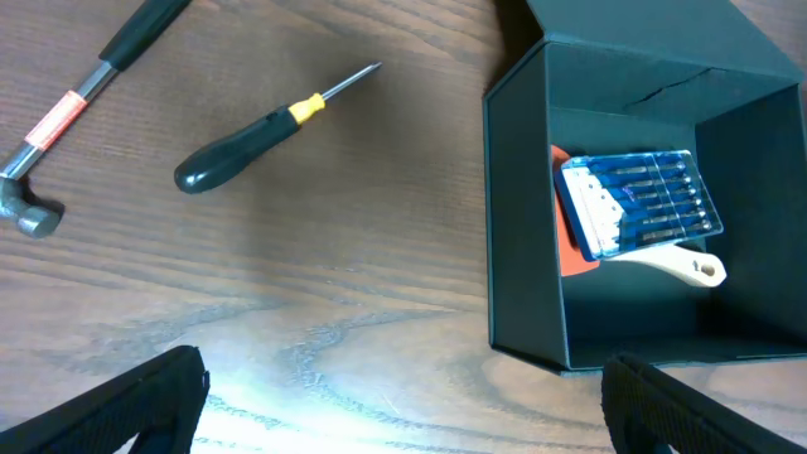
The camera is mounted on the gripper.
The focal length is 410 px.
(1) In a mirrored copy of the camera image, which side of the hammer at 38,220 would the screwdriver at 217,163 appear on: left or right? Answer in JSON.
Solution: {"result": "left"}
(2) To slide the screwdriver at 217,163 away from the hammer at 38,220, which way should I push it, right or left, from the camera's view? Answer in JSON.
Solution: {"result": "right"}
